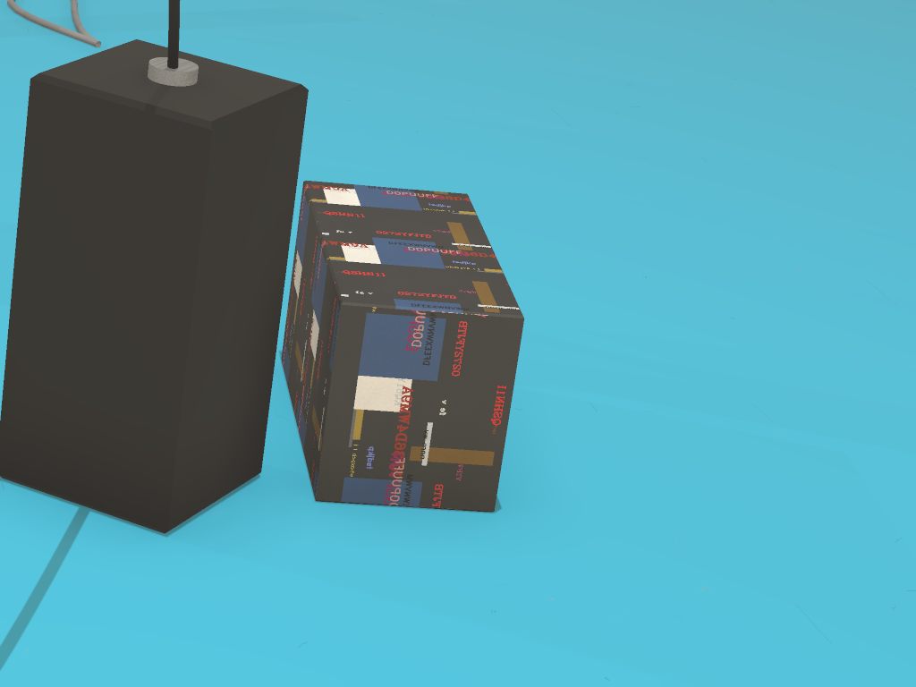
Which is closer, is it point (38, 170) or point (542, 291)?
point (38, 170)

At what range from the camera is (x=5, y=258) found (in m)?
1.232

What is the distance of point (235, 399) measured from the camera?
40.27 inches

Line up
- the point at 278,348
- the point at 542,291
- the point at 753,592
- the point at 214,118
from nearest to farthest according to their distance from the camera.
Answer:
the point at 214,118, the point at 753,592, the point at 278,348, the point at 542,291

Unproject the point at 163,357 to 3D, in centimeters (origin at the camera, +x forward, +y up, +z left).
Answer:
(98.3, -0.5, 9.9)

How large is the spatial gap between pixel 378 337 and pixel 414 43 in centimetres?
63.1

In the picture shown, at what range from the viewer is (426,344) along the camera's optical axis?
3.379 ft

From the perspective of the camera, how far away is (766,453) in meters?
1.147

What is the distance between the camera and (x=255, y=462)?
1.052 m

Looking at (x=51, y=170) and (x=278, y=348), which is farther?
(x=278, y=348)

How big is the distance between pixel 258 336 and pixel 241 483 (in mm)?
57

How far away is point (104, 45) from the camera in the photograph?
1547 mm

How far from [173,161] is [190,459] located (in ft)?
0.355

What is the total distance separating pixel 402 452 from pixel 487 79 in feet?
1.884

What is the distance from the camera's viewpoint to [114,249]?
3.215ft

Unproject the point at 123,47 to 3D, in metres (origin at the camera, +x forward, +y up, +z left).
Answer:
(1.017, 0.102, 0.116)

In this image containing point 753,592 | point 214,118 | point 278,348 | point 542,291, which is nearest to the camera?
point 214,118

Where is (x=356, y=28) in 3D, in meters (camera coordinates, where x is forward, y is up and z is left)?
(1.648, 0.177, 0.057)

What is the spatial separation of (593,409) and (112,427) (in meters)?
0.238

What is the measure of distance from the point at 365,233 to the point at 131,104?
0.152 m

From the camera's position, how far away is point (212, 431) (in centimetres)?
101.3

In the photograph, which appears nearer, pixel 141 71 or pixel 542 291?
pixel 141 71

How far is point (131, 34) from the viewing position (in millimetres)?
1573
